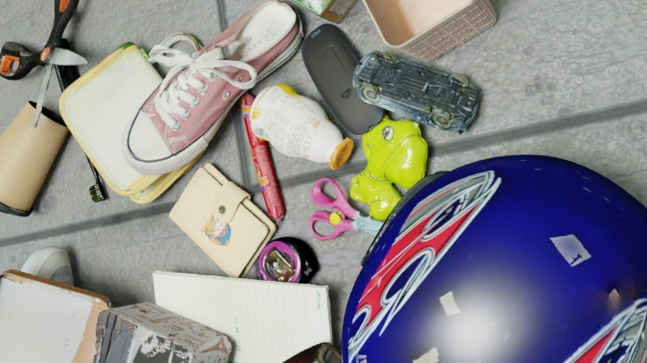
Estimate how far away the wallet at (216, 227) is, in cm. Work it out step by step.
Edge pixels: (187, 183), (258, 254)
Real size across the view ≈ 11.1 cm
Apparent size = √((258 − 187)² + (254 − 183)²) = 100 px
Focal length ≈ 820 px
Distance from the camera = focal length × real size ÷ apparent size = 820 × 11.1 ÷ 100 = 91.0 cm
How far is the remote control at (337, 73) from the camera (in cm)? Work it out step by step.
Edge pixels: (315, 28), (370, 129)
Real size across the view ≈ 11.6 cm
Apparent size = √((370 − 315)² + (129 − 28)²) = 115 px
Distance from the camera = focal length × real size ÷ apparent size = 820 × 11.6 ÷ 115 = 82.7 cm
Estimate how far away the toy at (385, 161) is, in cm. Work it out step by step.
Edge pixels: (403, 119), (379, 220)
Real size across the view ≈ 10.3 cm
Apparent size = √((403 − 379)² + (220 − 119)²) = 104 px
Distance from the camera = focal length × real size ÷ apparent size = 820 × 10.3 ÷ 104 = 81.2 cm
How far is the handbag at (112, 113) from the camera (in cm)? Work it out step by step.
Edge pixels: (91, 67), (170, 186)
Real size across the view ≈ 16.4 cm
Apparent size = √((170 − 91)² + (186 − 67)²) = 143 px
Distance from the camera = focal length × real size ÷ apparent size = 820 × 16.4 ÷ 143 = 94.0 cm
